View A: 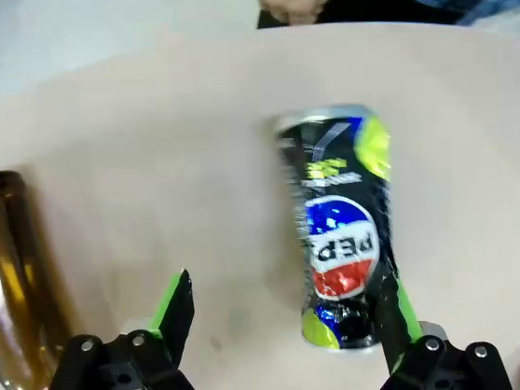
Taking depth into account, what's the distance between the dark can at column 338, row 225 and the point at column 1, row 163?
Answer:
194 millimetres
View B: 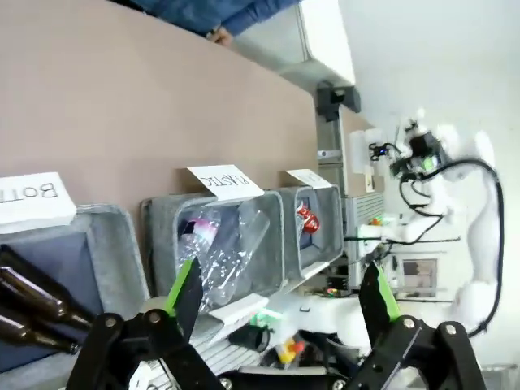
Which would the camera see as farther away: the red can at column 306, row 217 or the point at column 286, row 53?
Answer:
the point at column 286, row 53
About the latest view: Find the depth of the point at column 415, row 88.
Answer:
2905 millimetres
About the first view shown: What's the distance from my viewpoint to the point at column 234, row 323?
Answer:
186 millimetres
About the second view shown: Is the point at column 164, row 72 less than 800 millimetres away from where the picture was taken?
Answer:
yes
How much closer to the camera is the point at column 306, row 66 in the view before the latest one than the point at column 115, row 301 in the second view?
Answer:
198 millimetres
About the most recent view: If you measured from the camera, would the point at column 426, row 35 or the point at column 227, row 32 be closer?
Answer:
the point at column 227, row 32
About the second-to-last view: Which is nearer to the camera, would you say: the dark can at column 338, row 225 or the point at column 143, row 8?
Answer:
the dark can at column 338, row 225
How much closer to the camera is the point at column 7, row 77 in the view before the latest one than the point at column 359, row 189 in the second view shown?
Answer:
1182 millimetres
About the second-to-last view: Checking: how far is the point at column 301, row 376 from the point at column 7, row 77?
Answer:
1278 millimetres
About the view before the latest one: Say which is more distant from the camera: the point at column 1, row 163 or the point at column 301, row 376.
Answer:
the point at column 301, row 376
